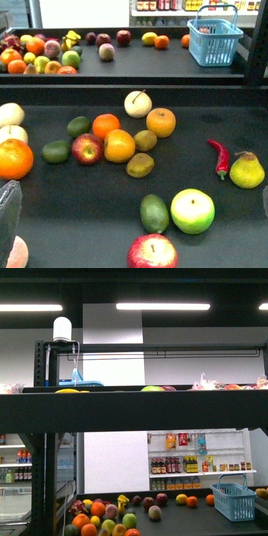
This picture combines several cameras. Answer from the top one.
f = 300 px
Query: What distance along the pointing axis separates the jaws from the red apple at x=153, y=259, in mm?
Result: Looks like 227 mm.
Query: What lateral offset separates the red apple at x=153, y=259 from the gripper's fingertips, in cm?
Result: 5.2 cm right or so.
